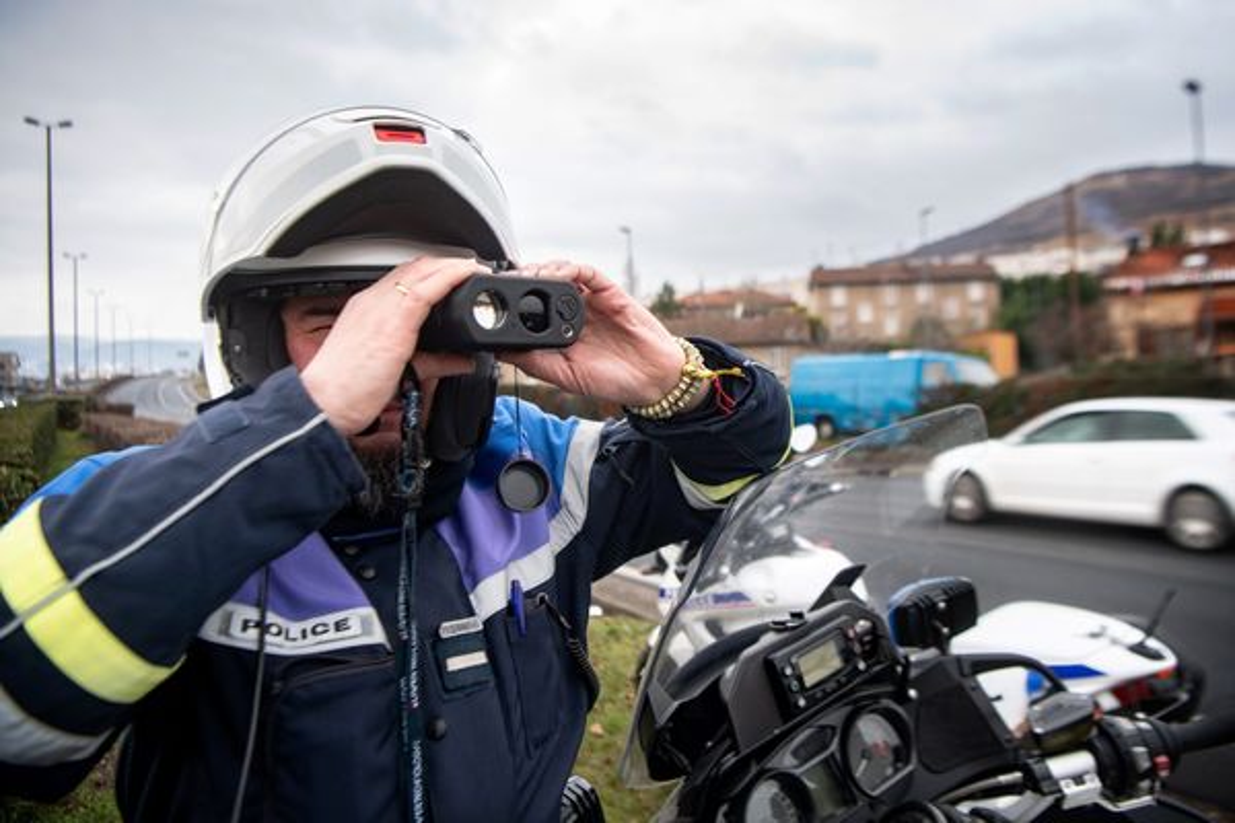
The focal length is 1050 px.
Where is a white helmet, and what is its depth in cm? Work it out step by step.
Pixel: (338, 223)
Opposite edges: (202, 301), (474, 140)
Apparent span = sqrt((474 - 202)^2 + (301 - 140)^2) = 316 px
Real span ≈ 27.7 cm
Distance from the camera = focal length * real span / apparent span = 1050 * 27.7 / 316 = 92.0 cm
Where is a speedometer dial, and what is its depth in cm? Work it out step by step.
Pixel: (875, 752)
Opposite edges: (873, 710), (877, 793)
Apparent span = sqrt((877 - 873)^2 + (793 - 710)^2) = 83 px
Real span ≈ 7.9 cm
Distance from the camera = focal length * real span / apparent span = 1050 * 7.9 / 83 = 99.9 cm
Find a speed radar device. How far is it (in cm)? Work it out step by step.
Pixel: (505, 315)
Opposite edges: (420, 328), (583, 309)
Apparent span = sqrt((583 - 420)^2 + (328 - 309)^2) = 164 px
Real span ≈ 12.6 cm
Distance from the camera = focal length * real span / apparent span = 1050 * 12.6 / 164 = 80.7 cm
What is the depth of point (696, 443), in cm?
99.6
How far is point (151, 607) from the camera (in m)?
0.686
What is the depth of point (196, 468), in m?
0.707
